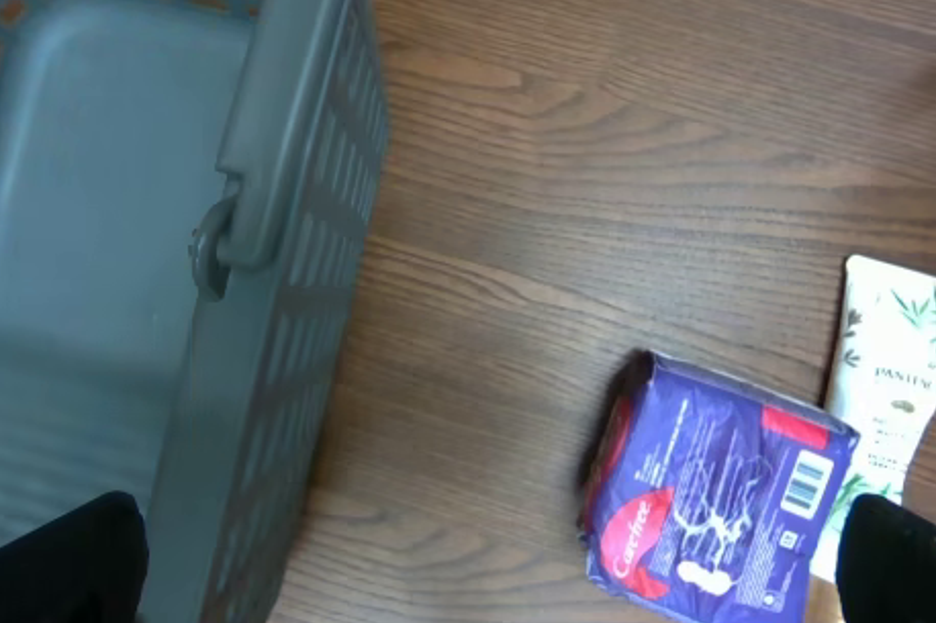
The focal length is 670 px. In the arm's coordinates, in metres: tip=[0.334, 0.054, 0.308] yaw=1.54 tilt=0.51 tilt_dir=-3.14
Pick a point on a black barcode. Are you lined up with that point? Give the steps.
Black barcode: at (812, 470)
Where the gripper would land: (487, 377)
Offset right in the picture ≈ 0.172 m
Offset up in the picture ≈ -0.044 m
Picture right, in the arm's axes = (cos(yaw), sin(yaw)) = (cos(1.54), sin(1.54)) = (0.031, 1.000)
Picture up, in the arm's axes = (-sin(yaw), cos(yaw)) = (-1.000, 0.031)
Move = offset right × picture right + offset up × picture up = 0.172 × (0.031, 1.000) + (-0.044) × (-1.000, 0.031) = (0.049, 0.171) m
New position = tip + move = (0.334, 0.054) + (0.049, 0.171) = (0.383, 0.225) m
Distance to move = √(0.049² + 0.171²) = 0.178 m
Lined up (within 0.02 m)? 0.178 ≥ 0.02, so no
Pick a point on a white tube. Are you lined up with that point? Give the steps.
White tube: at (908, 311)
Where the gripper would land: (487, 377)
Offset right in the picture ≈ 0.245 m
Offset up in the picture ≈ 0.043 m
Picture right, in the arm's axes = (cos(yaw), sin(yaw)) = (cos(1.54), sin(1.54)) = (0.031, 1.000)
Picture up, in the arm's axes = (-sin(yaw), cos(yaw)) = (-1.000, 0.031)
Move = offset right × picture right + offset up × picture up = 0.245 × (0.031, 1.000) + 0.043 × (-1.000, 0.031) = (-0.035, 0.246) m
New position = tip + move = (0.334, 0.054) + (-0.035, 0.246) = (0.299, 0.300) m
Distance to move = √((-0.035)² + 0.246²) = 0.248 m
Lined up (within 0.02 m)? 0.248 ≥ 0.02, so no
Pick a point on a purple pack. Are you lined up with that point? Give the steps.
Purple pack: at (726, 456)
Where the gripper would land: (487, 377)
Offset right in the picture ≈ 0.126 m
Offset up in the picture ≈ -0.036 m
Picture right, in the arm's axes = (cos(yaw), sin(yaw)) = (cos(1.54), sin(1.54)) = (0.031, 1.000)
Picture up, in the arm's axes = (-sin(yaw), cos(yaw)) = (-1.000, 0.031)
Move = offset right × picture right + offset up × picture up = 0.126 × (0.031, 1.000) + (-0.036) × (-1.000, 0.031) = (0.040, 0.125) m
New position = tip + move = (0.334, 0.054) + (0.040, 0.125) = (0.374, 0.179) m
Distance to move = √(0.040² + 0.125²) = 0.131 m
Lined up (within 0.02 m)? 0.131 ≥ 0.02, so no
